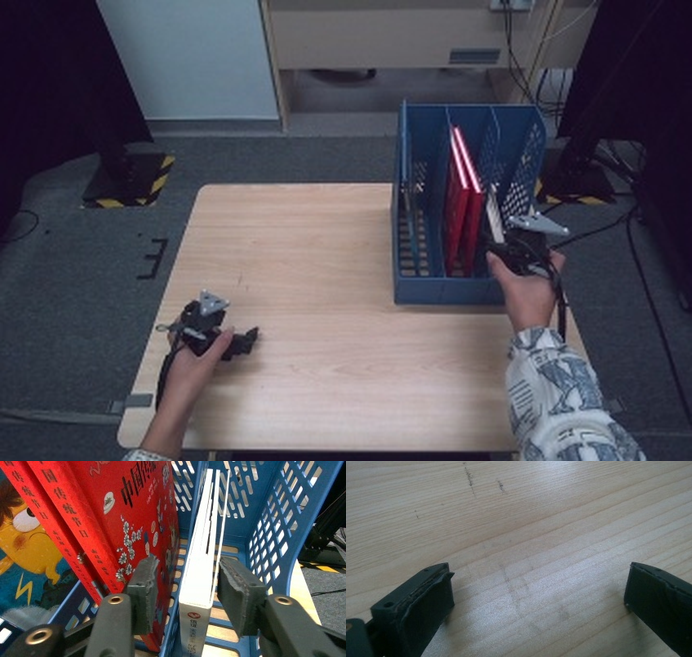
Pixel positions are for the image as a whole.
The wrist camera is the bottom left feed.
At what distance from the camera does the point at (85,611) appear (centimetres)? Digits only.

16.1

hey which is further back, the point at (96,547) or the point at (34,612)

point at (34,612)

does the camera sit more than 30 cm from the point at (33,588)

no

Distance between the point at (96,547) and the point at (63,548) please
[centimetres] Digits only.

3.3

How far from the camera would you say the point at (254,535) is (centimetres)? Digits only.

25.4

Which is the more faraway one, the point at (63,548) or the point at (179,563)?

point at (179,563)

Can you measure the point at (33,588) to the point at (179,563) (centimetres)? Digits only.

18.2

